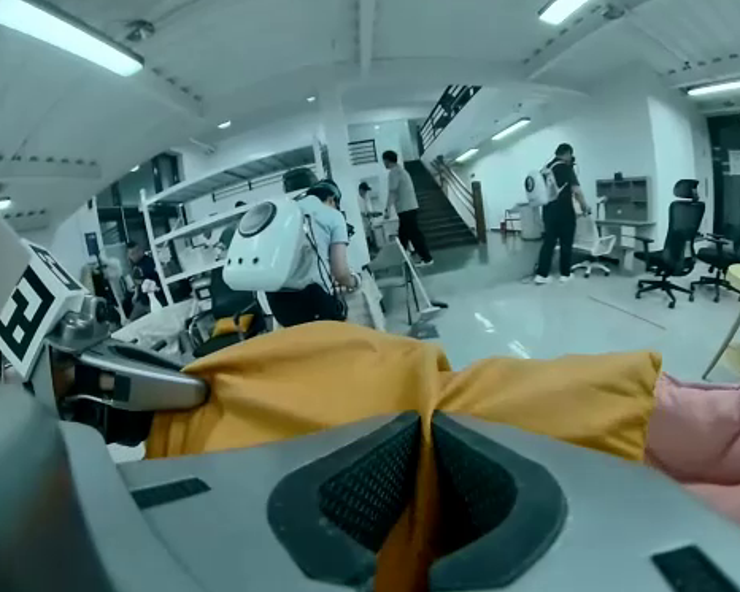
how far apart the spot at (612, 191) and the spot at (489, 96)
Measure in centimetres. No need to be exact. 244 centimetres
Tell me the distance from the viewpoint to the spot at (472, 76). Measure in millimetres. 2125 millimetres
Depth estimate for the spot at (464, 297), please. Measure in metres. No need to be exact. 2.66 metres
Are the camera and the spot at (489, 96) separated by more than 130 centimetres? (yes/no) yes
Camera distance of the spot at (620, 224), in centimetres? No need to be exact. 197 centimetres
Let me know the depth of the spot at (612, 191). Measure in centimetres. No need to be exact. 210 centimetres
